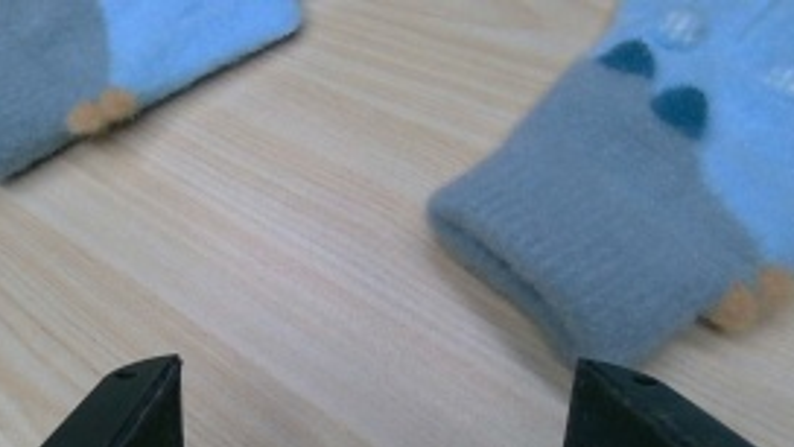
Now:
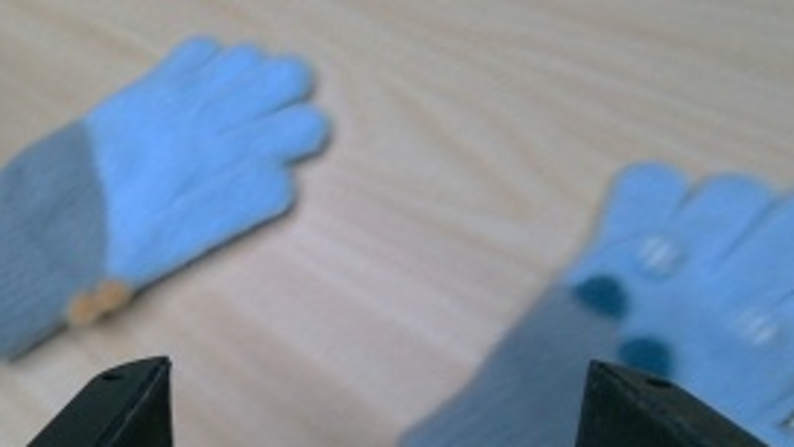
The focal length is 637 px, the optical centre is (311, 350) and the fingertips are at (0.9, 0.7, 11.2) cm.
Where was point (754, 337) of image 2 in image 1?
[786, 87]
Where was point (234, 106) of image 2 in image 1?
out of view
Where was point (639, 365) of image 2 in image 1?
[673, 122]
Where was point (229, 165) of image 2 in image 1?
out of view
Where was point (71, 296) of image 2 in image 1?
[74, 105]
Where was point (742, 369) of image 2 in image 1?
[778, 118]
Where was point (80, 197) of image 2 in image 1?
[79, 22]
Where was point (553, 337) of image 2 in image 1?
[581, 101]
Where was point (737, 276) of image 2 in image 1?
[762, 43]
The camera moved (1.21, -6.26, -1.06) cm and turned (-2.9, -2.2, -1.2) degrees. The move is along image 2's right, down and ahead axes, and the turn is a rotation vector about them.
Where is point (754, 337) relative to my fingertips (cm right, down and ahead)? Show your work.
Match in image 1: (786, 87)
Lens distortion: small
With the camera's turn undone = (786, 87) rotated by (2.9, 2.2, 1.2) degrees = (843, 50)
Parallax in y = 50 - 337 = -287 px
Pixels from centre = 50 - 350 = -300 px
Depth = (focal length * move down - pixels from centre * move ahead) / parallax = (637 * (-6.26) - (-300) * (-1.06)) / (-287) = (-3987.62 - 318) / (-287) = -4305.62 / (-287) = 15.0 cm
Right of the camera ~ 10.6 cm
Down from the camera ~ -0.3 cm
From the fingertips = (right, down, depth) - fingertips = (10.6, -0.3, 15.0) - (0.9, 0.7, 11.2) = (9.7, -1.0, 3.8) cm
Between the fingers? no
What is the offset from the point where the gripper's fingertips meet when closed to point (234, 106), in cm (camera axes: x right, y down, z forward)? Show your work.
Match in image 1: out of view, so can't triangulate
Depth by eye ~ 21.1 cm
Right of the camera = (x - centre x) * depth / focal length = (234 - 311) * 21.1 / 637 = -2.6 cm
Down from the camera = (y - centre y) * depth / focal length = (106 - 350) * 21.1 / 637 = -8.1 cm
From the fingertips = (right, down, depth) - fingertips = (-2.6, -8.1, 21.1) - (0.9, 0.7, 11.2) = (-3.5, -8.8, 9.9) cm
Between the fingers? no
